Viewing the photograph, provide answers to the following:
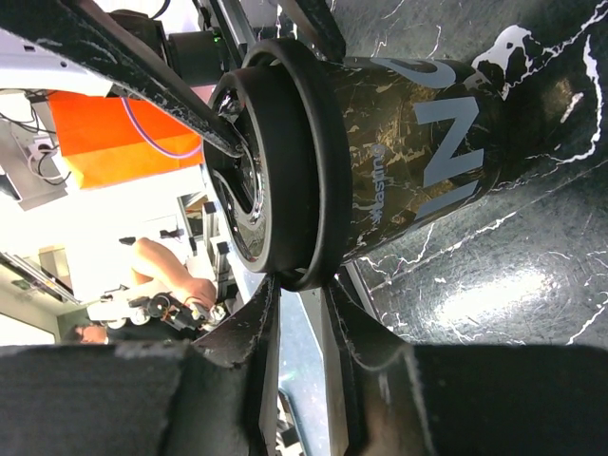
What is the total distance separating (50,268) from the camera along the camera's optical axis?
3373mm

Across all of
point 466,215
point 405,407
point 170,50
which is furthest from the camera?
point 170,50

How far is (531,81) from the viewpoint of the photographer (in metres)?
0.14

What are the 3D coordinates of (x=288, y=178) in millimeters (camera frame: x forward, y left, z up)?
(104, 5, 15)

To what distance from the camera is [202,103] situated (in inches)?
4.90

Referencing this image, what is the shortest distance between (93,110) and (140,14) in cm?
38.4

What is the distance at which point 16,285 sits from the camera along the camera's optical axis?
11.052 ft

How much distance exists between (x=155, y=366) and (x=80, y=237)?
3.44 m

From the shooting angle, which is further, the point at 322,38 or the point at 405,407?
the point at 322,38

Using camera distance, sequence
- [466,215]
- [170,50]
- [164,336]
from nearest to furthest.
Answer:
[466,215]
[170,50]
[164,336]

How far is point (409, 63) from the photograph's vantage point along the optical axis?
133 mm

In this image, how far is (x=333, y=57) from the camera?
0.394ft

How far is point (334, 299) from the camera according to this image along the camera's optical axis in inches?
4.34

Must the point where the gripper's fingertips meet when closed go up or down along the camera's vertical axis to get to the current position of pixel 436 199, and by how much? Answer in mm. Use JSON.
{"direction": "up", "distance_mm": 31}

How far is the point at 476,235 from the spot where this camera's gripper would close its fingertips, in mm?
93

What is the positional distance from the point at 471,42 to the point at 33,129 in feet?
3.04

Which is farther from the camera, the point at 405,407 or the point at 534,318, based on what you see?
the point at 534,318

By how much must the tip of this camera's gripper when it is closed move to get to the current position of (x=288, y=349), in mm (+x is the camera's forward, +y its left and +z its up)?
(437, 29, -165)

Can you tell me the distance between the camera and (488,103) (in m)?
0.14

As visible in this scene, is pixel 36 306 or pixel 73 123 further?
pixel 36 306

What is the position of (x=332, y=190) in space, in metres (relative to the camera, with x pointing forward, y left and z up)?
(0.101, -0.007, 0.011)

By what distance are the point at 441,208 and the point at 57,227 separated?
3.29 metres

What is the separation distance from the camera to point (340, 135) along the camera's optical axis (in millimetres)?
100

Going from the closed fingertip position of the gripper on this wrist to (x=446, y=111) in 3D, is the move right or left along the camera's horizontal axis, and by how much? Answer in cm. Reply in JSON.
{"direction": "right", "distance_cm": 4.8}

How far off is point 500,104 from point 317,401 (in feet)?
1.54

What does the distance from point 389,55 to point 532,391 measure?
20.9 cm

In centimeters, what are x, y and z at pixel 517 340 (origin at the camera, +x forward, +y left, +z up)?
(17.7, -10.0, -5.2)
